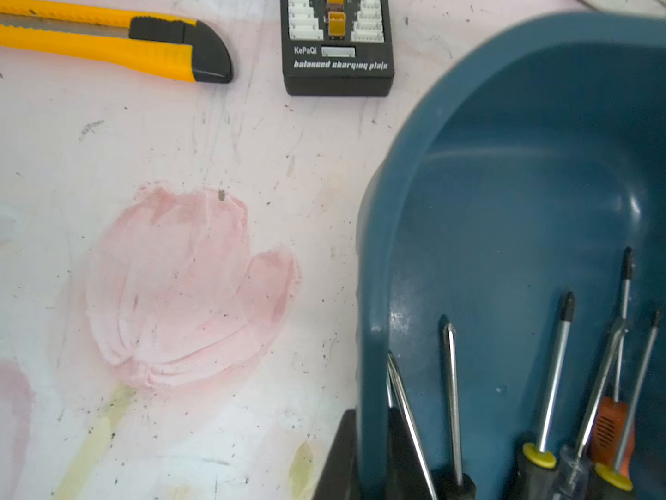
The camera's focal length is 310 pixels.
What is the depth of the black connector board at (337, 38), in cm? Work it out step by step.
Real span ≈ 6.6 cm
Opposite edges: (282, 38), (390, 38)
Span in the image = 390 - 282 = 108 px
Depth = focal length * real span / span in the image = 310 * 6.6 / 108 = 18.9 cm
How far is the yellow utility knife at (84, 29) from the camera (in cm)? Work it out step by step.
Real span ≈ 2.9 cm
Opposite edges: (79, 57), (89, 6)
Span in the image = sqrt((89 - 79)^2 + (57 - 6)^2) = 52 px
Depth = focal length * real span / span in the image = 310 * 2.9 / 52 = 17.3 cm
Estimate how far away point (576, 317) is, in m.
0.16
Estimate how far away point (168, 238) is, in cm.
17.7
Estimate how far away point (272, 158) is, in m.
0.19
